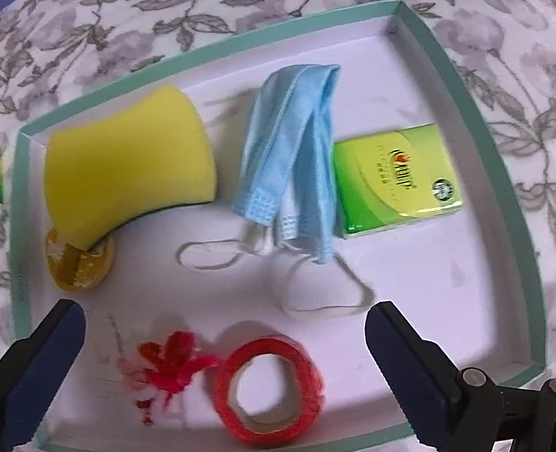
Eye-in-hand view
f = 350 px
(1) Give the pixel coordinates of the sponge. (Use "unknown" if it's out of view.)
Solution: [127, 151]
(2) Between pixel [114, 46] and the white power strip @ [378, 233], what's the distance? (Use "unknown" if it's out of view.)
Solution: unknown
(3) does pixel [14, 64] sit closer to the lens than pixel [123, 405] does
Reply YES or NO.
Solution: NO.
